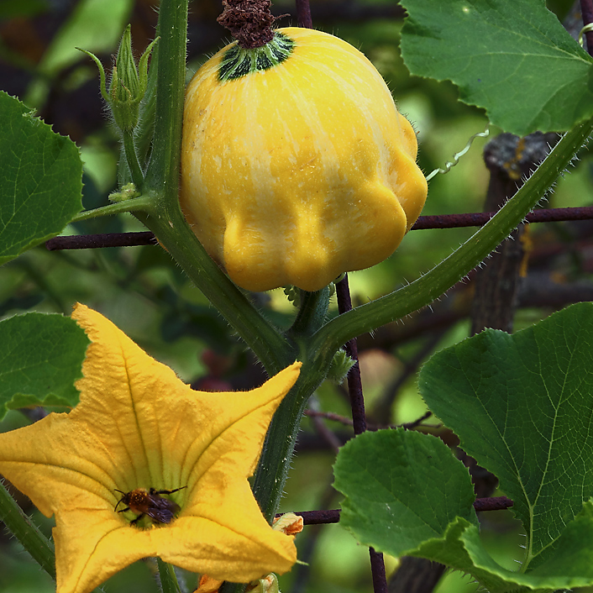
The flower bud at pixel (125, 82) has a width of 2 centimeters.
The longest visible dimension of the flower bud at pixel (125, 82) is 4 centimeters.
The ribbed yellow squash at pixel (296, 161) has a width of 9 centimeters.
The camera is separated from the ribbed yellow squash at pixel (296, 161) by 50 centimeters.
